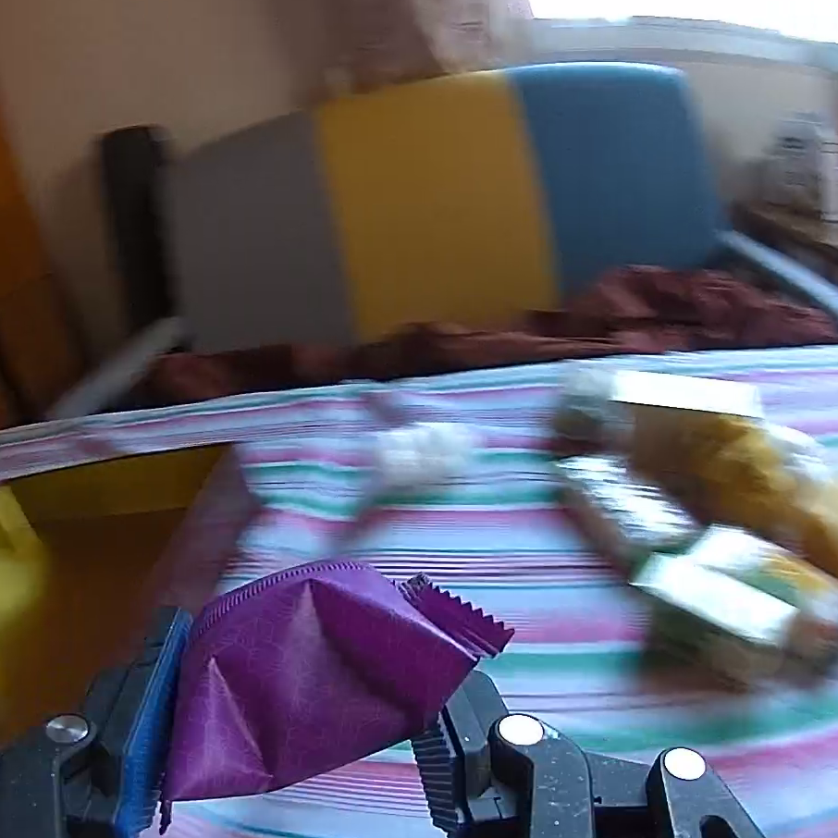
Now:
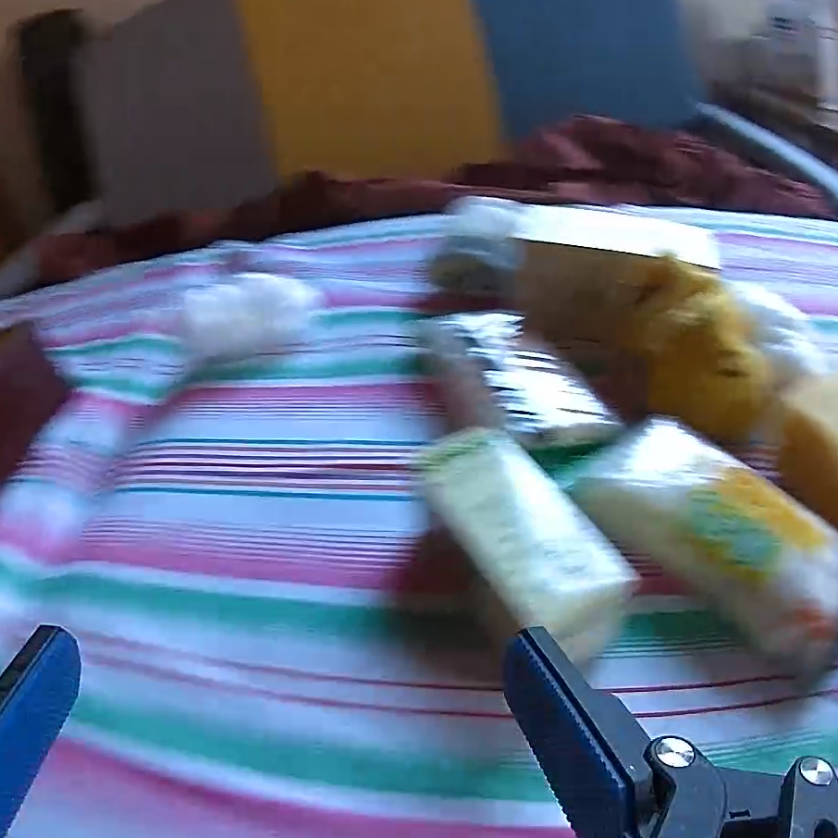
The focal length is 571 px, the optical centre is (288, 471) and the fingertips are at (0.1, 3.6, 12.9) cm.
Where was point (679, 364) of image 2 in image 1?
[732, 488]
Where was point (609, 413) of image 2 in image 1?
[690, 523]
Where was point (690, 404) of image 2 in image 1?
[740, 513]
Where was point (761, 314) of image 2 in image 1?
[786, 447]
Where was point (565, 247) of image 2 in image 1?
[651, 407]
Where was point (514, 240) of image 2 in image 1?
[614, 402]
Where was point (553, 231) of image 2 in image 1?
[639, 392]
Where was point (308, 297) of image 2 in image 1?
[467, 440]
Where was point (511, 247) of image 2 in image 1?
[612, 406]
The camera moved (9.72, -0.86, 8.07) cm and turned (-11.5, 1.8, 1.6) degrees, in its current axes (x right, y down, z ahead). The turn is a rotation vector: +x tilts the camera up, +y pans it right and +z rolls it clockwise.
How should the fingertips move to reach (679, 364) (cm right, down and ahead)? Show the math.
Match in image 1: (732, 488)
Lens distortion: too large to triangulate
Depth by eye ≈ 16.1 cm
Right of the camera ≈ 13.6 cm
Down from the camera ≈ -3.7 cm
Offset = (right, down, depth) − fingertips = (13.6, -3.7, 16.1) − (0.1, 3.6, 12.9) = (13.5, -7.3, 3.2) cm
Would closing now pinch that exact spot? no
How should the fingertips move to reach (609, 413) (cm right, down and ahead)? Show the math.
Match in image 1: (690, 523)
Lens distortion: too large to triangulate
Depth by eye ≈ 17.8 cm
Right of the camera ≈ 11.3 cm
Down from the camera ≈ -2.0 cm
Offset = (right, down, depth) − fingertips = (11.3, -2.0, 17.8) − (0.1, 3.6, 12.9) = (11.2, -5.6, 4.9) cm
Would closing now pinch that exact spot? no
